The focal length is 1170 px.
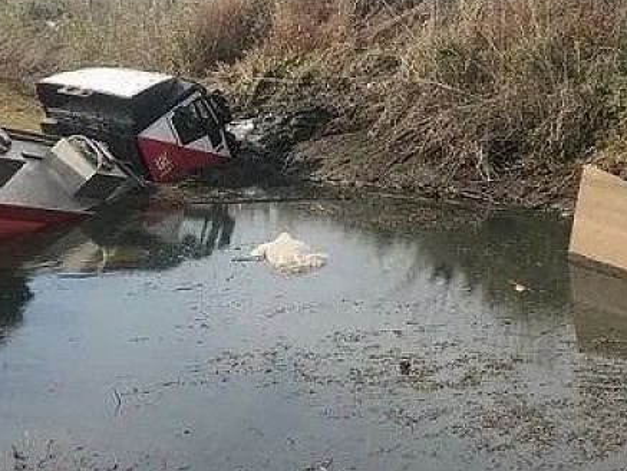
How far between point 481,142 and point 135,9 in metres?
10.2

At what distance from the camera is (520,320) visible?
9173 millimetres

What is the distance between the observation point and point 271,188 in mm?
15005

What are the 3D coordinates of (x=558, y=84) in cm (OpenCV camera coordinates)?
(293, -181, 1436)

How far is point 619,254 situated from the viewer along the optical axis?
10427 mm

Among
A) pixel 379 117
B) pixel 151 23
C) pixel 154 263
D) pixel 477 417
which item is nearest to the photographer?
pixel 477 417

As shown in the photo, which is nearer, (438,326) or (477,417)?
(477,417)

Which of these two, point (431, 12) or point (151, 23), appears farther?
point (151, 23)

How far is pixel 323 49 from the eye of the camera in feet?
60.8

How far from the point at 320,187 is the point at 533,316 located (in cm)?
604

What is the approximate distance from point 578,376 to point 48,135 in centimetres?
881

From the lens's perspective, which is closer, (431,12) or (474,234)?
(474,234)

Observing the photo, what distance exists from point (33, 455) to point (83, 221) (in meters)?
6.79

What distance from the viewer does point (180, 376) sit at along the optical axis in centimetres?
773

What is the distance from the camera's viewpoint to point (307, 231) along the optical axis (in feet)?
41.4

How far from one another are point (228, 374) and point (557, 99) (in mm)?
7674

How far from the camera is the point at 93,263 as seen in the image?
11.2m

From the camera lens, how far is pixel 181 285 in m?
10.3

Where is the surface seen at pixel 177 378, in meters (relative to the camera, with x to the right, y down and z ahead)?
(-0.91, 0.95, 7.70)

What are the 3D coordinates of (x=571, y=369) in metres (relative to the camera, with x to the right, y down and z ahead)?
(1.73, 0.91, 7.95)

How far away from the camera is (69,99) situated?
46.7 ft

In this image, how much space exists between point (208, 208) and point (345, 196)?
172 cm

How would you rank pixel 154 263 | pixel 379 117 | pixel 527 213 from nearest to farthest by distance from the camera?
pixel 154 263 → pixel 527 213 → pixel 379 117
